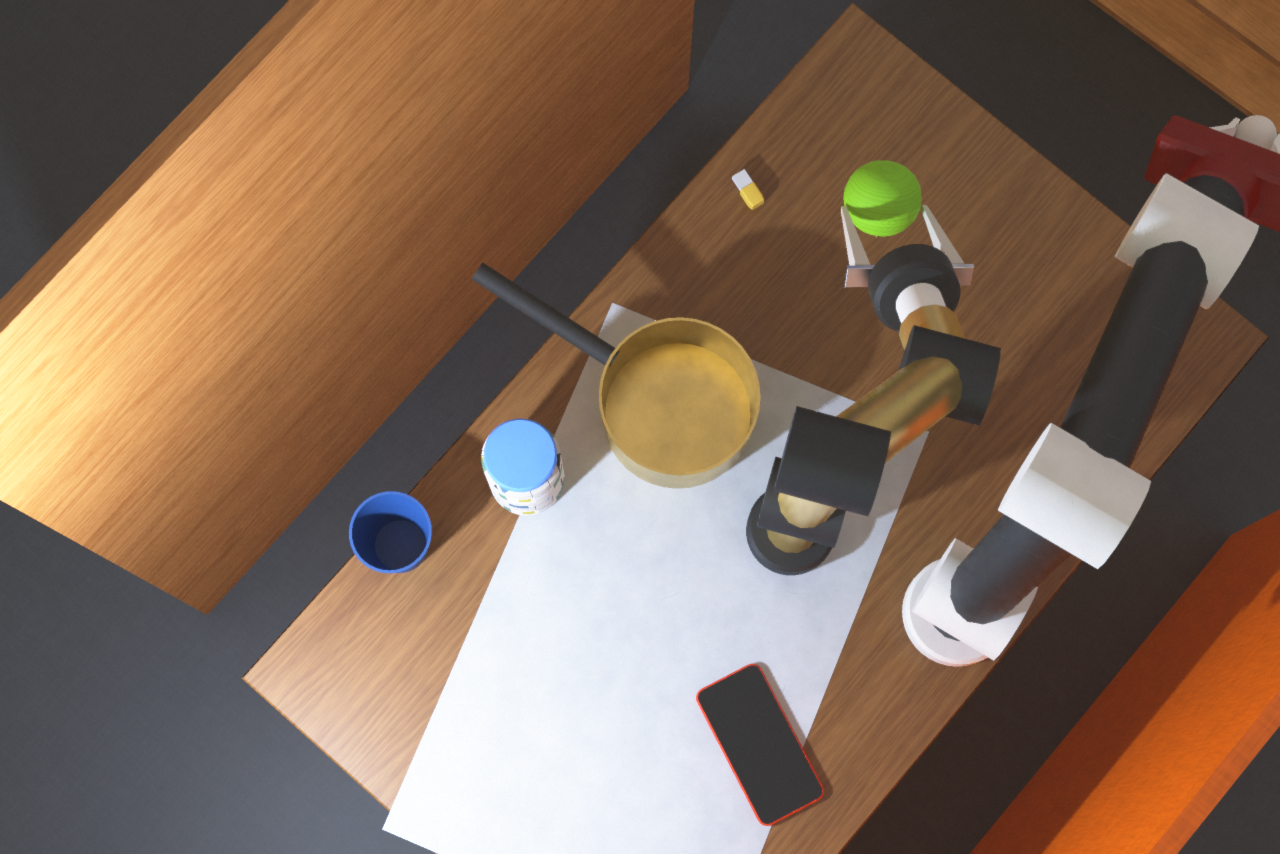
farther from lens, the spot at (455,238) or the spot at (769,789): the spot at (455,238)
farther from lens, the spot at (83,780) or the plug located at (748,190): the spot at (83,780)
distance from camera to the pot located at (661,390): 229 cm
the phone located at (759,744) camera depth: 221 cm
the jar located at (523,466) camera depth: 213 cm
